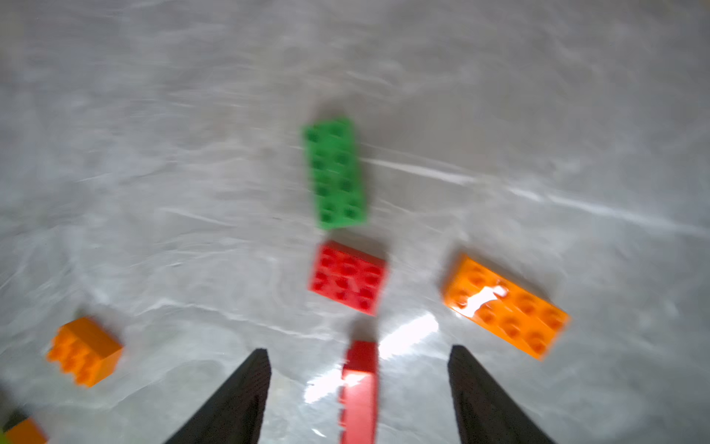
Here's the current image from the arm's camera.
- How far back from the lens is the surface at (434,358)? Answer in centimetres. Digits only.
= 18
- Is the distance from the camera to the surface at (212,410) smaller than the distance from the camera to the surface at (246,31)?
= Yes
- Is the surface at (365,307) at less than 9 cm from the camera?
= No
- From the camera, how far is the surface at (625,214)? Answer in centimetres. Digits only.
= 15
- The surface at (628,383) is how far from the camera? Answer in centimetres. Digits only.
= 16
